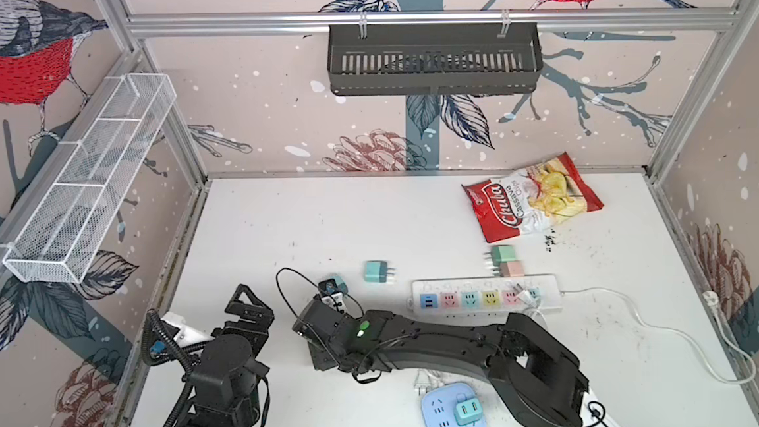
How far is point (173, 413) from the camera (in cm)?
57.2
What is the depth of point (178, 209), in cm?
120.9
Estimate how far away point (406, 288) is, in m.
1.025
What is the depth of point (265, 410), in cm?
65.1
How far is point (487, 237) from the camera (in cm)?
110.2
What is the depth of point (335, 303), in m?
0.834
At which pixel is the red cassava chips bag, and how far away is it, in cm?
(526, 201), 111.5 cm
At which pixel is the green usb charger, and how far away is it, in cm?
(499, 254), 104.7 cm
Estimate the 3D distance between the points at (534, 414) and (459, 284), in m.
0.464
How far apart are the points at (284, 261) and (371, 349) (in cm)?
48.0
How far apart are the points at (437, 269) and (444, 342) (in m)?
0.439
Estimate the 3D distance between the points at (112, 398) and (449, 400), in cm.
64.8
